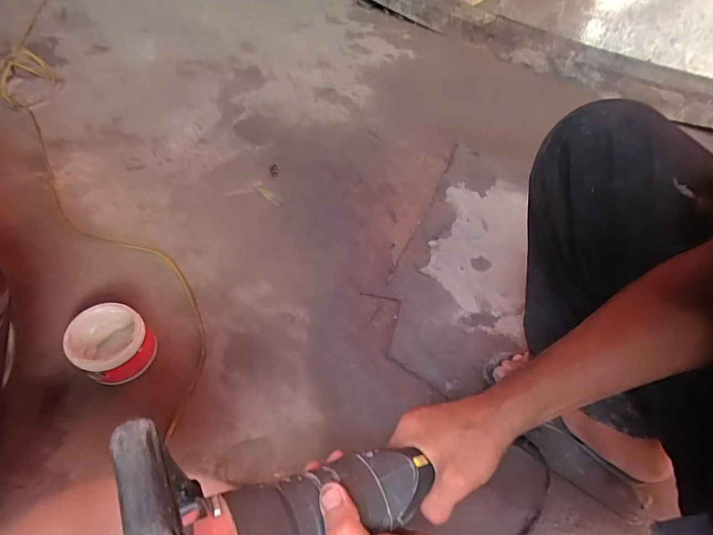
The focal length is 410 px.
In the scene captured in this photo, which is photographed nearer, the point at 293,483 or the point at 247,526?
the point at 247,526

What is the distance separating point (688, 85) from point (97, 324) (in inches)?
59.48

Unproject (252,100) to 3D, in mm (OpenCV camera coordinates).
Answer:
(-276, -443, 1097)

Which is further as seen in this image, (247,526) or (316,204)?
(316,204)

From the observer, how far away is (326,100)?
1.10m

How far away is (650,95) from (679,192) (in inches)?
40.00

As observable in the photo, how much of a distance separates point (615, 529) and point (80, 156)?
4.017 feet

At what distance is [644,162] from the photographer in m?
0.38

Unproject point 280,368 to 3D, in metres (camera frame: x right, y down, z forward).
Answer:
(-0.124, 0.166, 0.676)

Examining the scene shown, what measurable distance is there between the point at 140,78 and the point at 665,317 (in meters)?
1.28

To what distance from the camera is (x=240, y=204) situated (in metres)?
0.89

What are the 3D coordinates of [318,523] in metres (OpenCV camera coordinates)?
(-0.027, 0.181, 0.294)

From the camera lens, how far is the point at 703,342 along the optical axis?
0.33m

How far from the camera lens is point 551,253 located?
46.5 centimetres

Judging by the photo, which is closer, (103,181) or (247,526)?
(247,526)

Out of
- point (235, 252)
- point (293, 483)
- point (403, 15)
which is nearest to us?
point (293, 483)

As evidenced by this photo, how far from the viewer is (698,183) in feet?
1.22

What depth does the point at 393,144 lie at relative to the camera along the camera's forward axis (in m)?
1.02

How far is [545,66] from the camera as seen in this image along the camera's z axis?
1269 millimetres

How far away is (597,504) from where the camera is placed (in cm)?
59.2

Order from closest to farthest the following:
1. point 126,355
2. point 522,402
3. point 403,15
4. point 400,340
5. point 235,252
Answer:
1. point 522,402
2. point 126,355
3. point 400,340
4. point 235,252
5. point 403,15

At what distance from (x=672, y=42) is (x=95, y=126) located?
5.031 feet

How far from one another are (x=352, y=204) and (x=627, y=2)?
1.03 m
